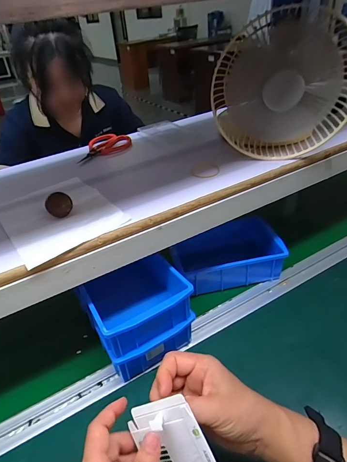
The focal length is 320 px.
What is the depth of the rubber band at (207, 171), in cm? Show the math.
Endpoints: (192, 170), (219, 170)
True size ≈ 4.2 cm
Size in pixels = 219 - 192 = 27 px
Depth = focal length * true size / size in pixels = 320 * 4.2 / 27 = 49.8 cm
